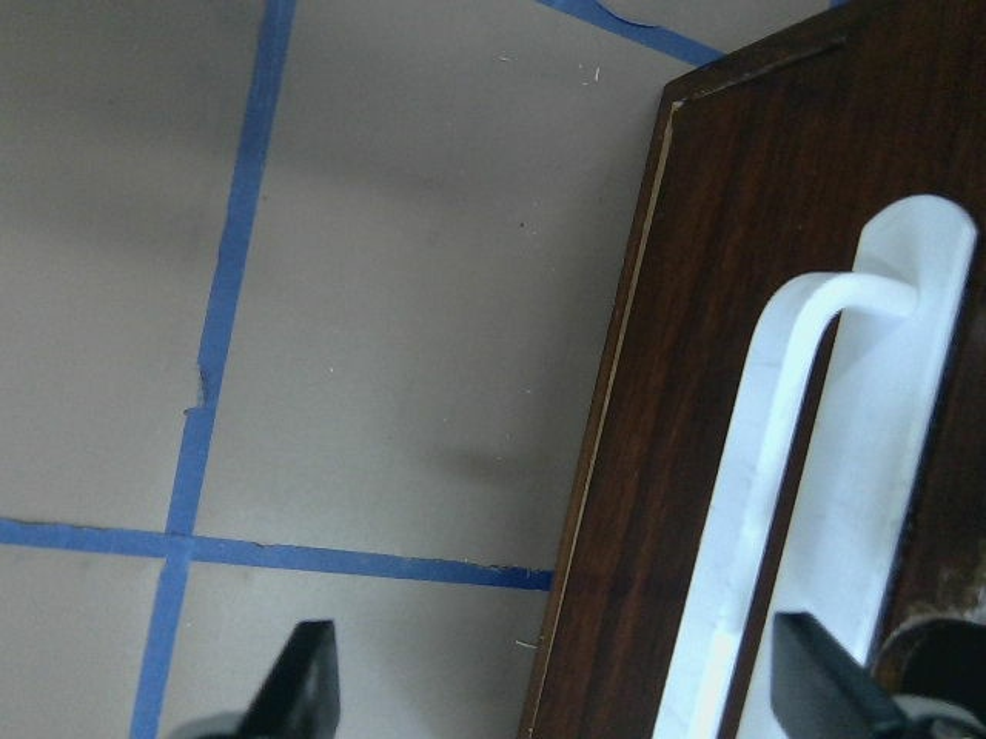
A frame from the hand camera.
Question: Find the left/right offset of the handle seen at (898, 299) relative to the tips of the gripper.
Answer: Just about 7.5 cm to the right.

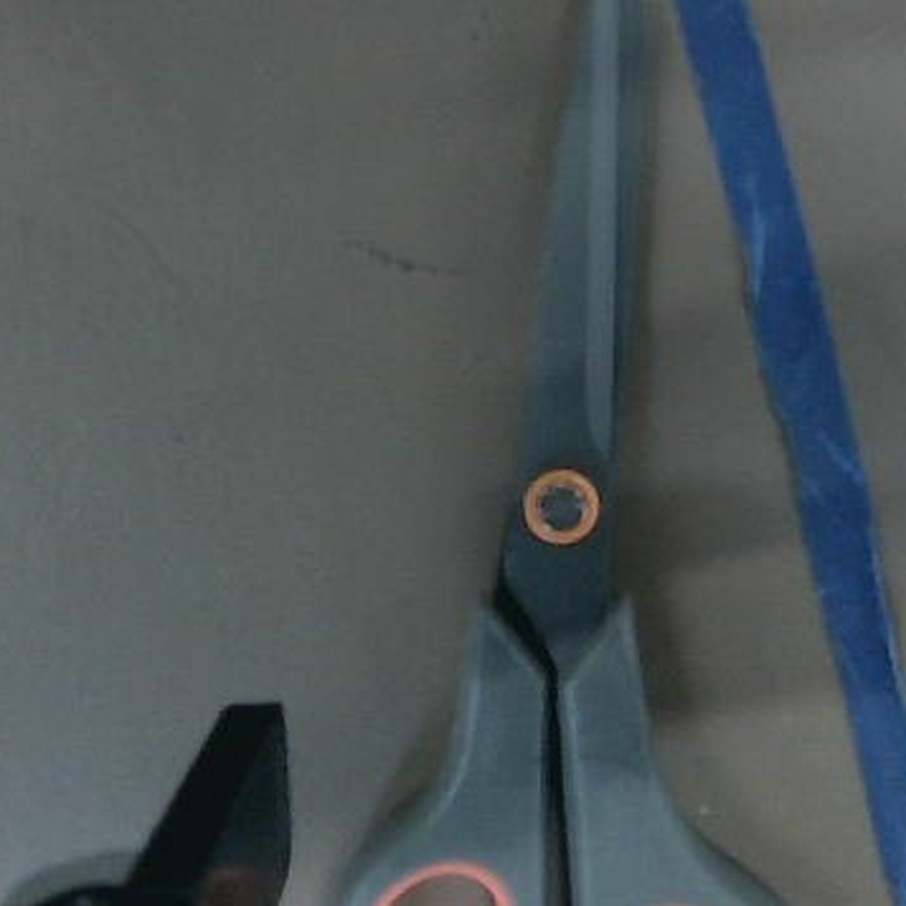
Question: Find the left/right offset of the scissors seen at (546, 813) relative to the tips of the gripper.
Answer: Just about 1.2 cm to the left.

